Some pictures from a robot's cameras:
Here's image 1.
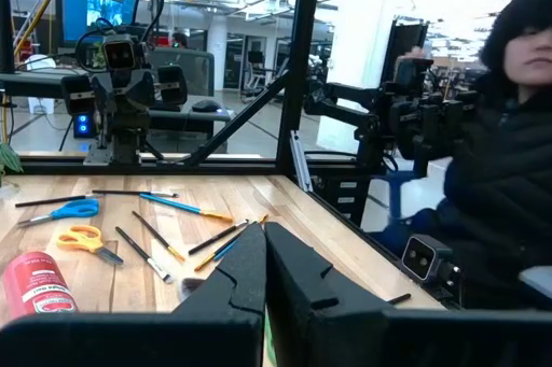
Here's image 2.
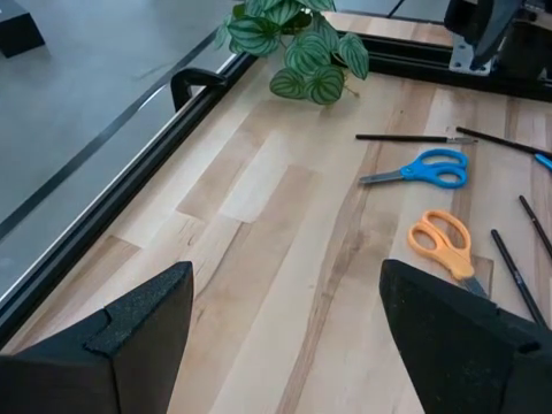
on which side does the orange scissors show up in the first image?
Left.

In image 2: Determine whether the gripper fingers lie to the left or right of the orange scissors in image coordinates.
Left.

